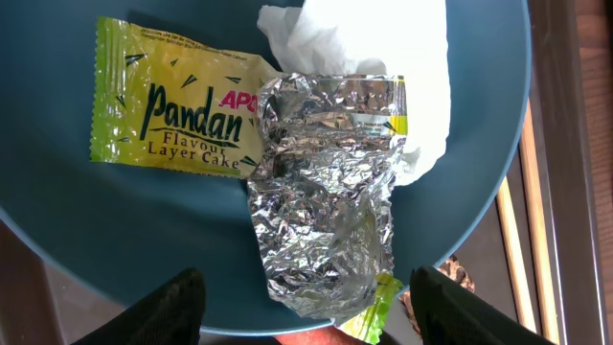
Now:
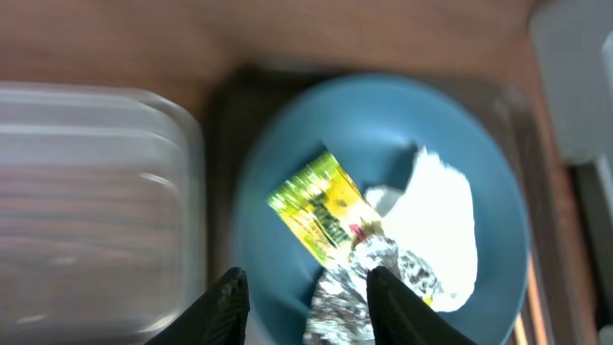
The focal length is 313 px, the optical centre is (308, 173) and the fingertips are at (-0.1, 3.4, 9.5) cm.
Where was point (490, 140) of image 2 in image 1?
out of view
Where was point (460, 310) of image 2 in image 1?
[422, 179]
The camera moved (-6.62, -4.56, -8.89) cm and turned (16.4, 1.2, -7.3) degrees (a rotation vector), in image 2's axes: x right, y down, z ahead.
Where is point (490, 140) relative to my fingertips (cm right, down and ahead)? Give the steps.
Match in image 1: out of view, so can't triangulate
Depth by eye ≈ 22.8 cm
Right of the camera = (x - centre x) · depth / focal length = (490 - 308) · 22.8 / 313 = 13.3 cm
Down from the camera = (y - centre y) · depth / focal length = (140 - 173) · 22.8 / 313 = -2.4 cm
From the fingertips = (right, down, depth) - fingertips = (13.3, -2.4, 22.8) - (-0.1, 3.4, 9.5) = (13.4, -5.8, 13.3) cm
Would the fingertips close on that exact spot? no
